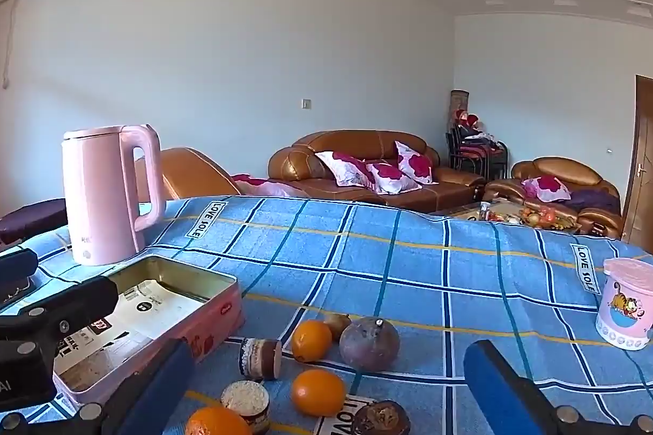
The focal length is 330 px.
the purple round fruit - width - 5 centimeters
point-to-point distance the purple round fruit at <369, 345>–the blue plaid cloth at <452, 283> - 20 centimeters
